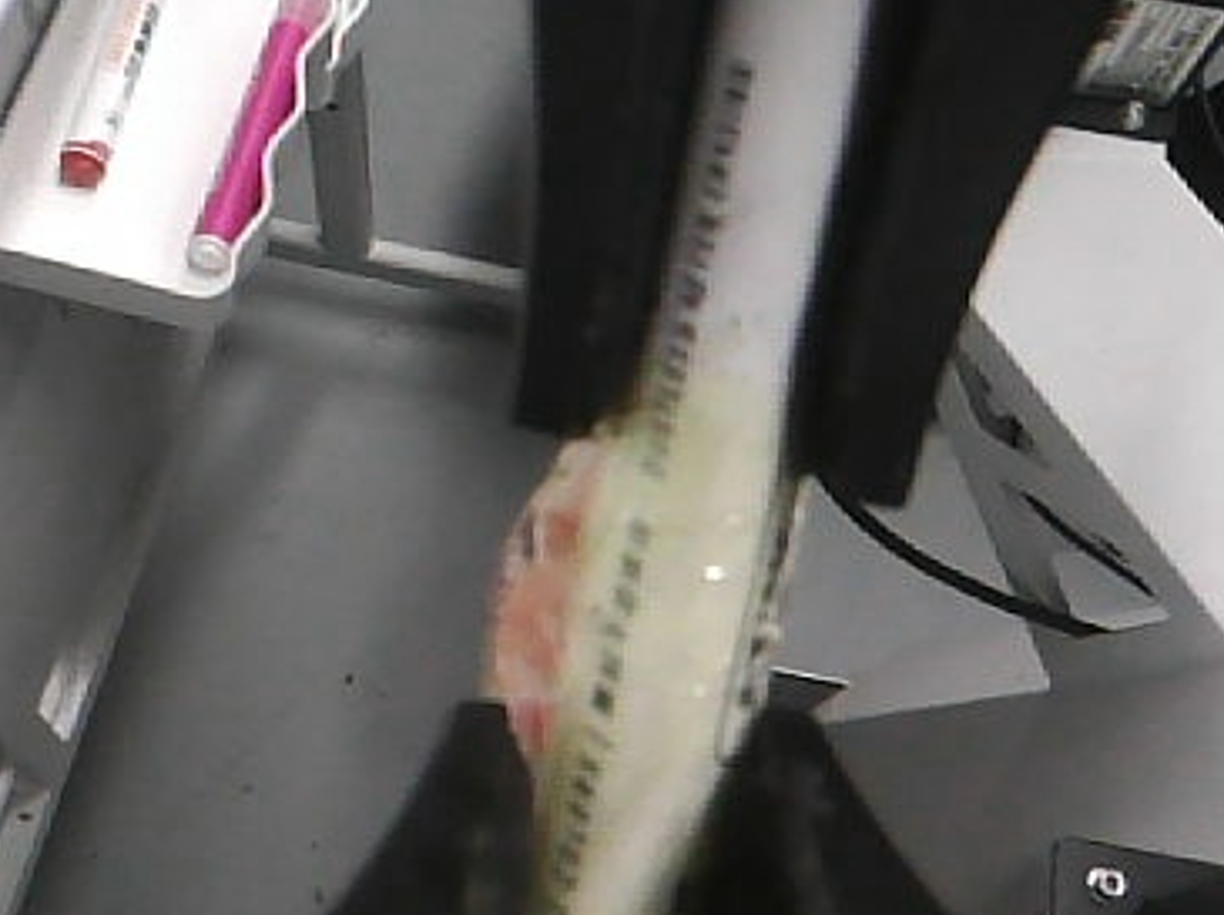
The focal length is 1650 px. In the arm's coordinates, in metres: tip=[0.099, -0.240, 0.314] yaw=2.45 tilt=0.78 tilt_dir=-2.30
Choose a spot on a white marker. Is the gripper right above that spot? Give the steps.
White marker: at (769, 129)
Where the gripper would land: (630, 831)
Offset right in the image ≈ 0.007 m
Offset up in the image ≈ 0.039 m
Image right, in the arm's axes = (cos(yaw), sin(yaw)) = (cos(2.45), sin(2.45)) = (-0.770, 0.638)
Image up, in the arm's axes = (-sin(yaw), cos(yaw)) = (-0.638, -0.770)
Move = offset right × image right + offset up × image up = 0.007 × (-0.770, 0.638) + 0.039 × (-0.638, -0.770) = (-0.030, -0.026) m
New position = tip + move = (0.099, -0.240) + (-0.030, -0.026) = (0.069, -0.266) m
Length of the move = √((-0.030)² + (-0.026)²) = 0.040 m
Lined up (within 0.02 m)? 0.040 ≥ 0.02, so no
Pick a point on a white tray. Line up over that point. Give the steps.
White tray: at (68, 266)
Where the gripper would land: (630, 831)
Offset right in the image ≈ -0.153 m
Offset up in the image ≈ 0.213 m
Image right, in the arm's axes = (cos(yaw), sin(yaw)) = (cos(2.45), sin(2.45)) = (-0.770, 0.638)
Image up, in the arm's axes = (-sin(yaw), cos(yaw)) = (-0.638, -0.770)
Move = offset right × image right + offset up × image up = -0.153 × (-0.770, 0.638) + 0.213 × (-0.638, -0.770) = (-0.018, -0.262) m
New position = tip + move = (0.099, -0.240) + (-0.018, -0.262) = (0.081, -0.502) m
Length of the move = √((-0.018)² + (-0.262)²) = 0.263 m
Lined up already (within 0.02 m)? 0.263 ≥ 0.02, so no
